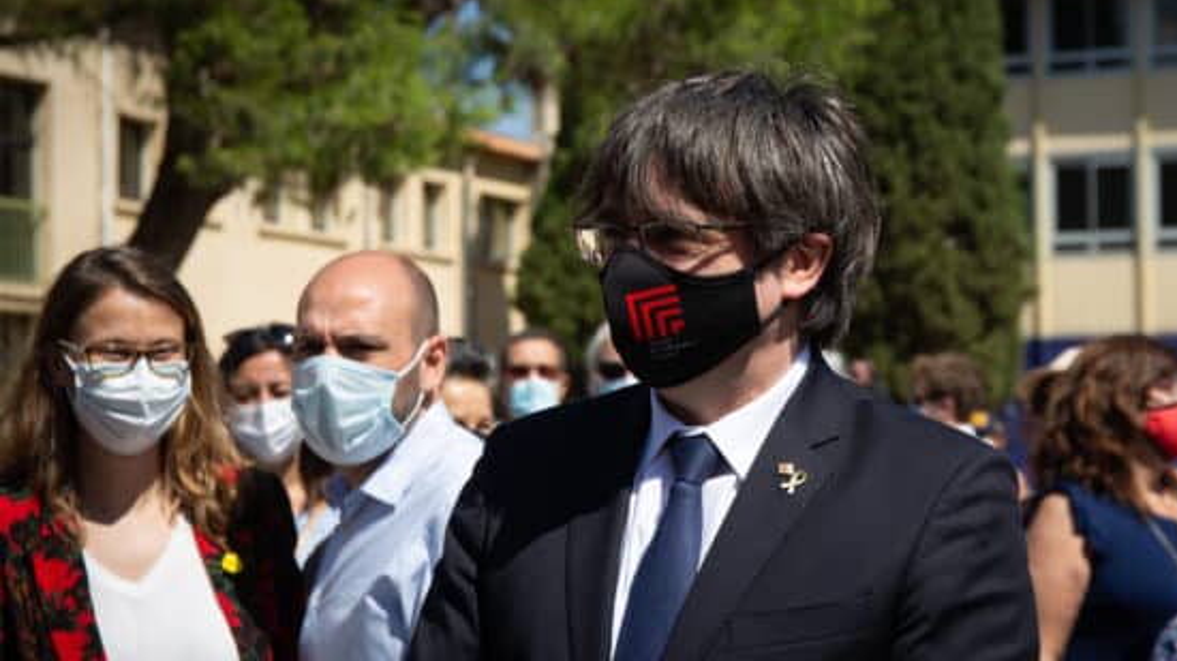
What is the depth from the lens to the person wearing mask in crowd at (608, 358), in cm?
859.4
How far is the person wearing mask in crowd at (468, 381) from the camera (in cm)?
685.9
